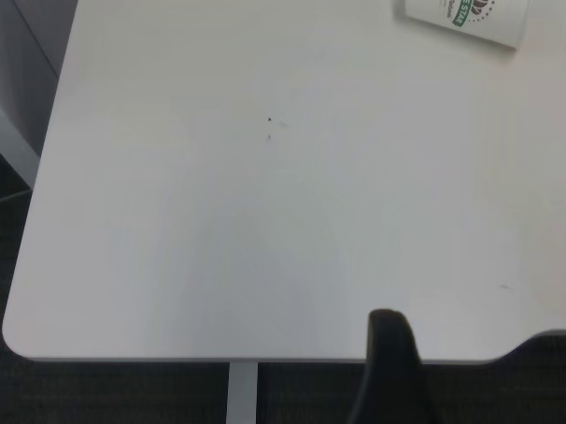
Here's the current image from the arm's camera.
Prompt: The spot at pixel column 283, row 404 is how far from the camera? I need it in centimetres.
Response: Roughly 132.0 cm.

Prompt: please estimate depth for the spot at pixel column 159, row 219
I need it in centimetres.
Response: Roughly 53.2 cm.

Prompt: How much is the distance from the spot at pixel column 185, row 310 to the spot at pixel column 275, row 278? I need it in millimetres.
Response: Roughly 81 mm.

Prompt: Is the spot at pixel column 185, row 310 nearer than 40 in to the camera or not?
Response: Yes.

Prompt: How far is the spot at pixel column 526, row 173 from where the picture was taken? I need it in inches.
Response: Roughly 21.1 in.

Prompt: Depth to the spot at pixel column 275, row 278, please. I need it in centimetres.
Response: Roughly 50.0 cm.

